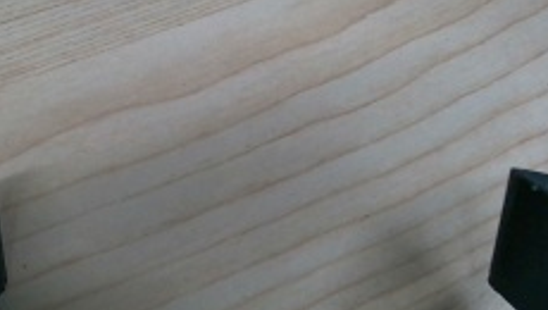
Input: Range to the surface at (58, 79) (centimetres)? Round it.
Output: Estimated at 14cm.
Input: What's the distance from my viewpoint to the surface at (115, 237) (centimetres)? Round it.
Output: I'd say 12cm.
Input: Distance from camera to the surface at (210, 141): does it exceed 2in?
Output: Yes
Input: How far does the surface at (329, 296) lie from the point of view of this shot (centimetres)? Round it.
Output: The depth is 13cm.
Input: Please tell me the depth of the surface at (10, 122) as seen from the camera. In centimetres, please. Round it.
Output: Maybe 13cm.
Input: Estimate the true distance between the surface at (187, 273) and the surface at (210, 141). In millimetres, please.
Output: Straight line: 35mm.
